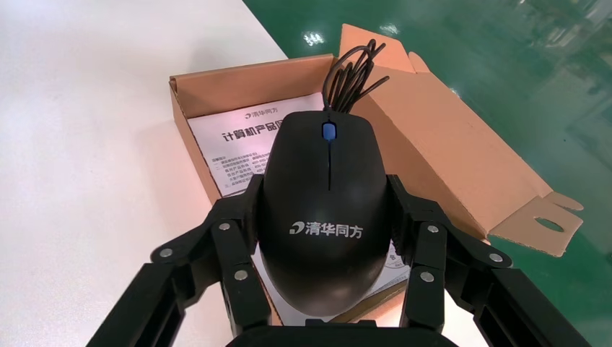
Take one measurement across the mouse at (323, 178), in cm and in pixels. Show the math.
Physical size ≈ 5.6 cm
Endpoints: (264, 178), (387, 178)
Apparent size = 387 - 264 = 123 px
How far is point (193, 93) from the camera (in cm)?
27.6
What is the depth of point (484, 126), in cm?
42.3
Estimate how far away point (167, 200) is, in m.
0.25
